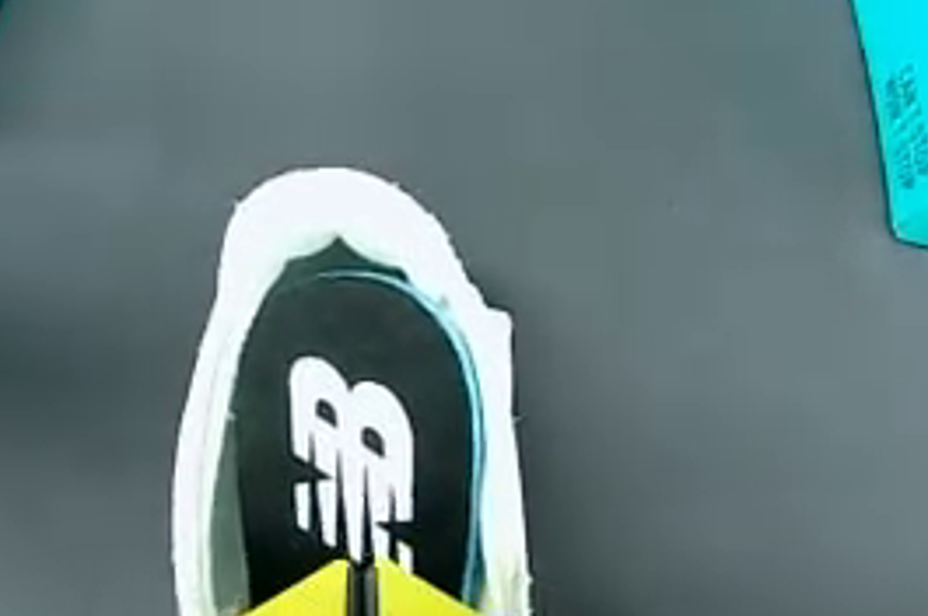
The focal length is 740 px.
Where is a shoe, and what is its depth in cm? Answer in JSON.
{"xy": [344, 432], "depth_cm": 16.1}
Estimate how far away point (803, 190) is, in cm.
25.6
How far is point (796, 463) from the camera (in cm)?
23.0
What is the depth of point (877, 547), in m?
0.22
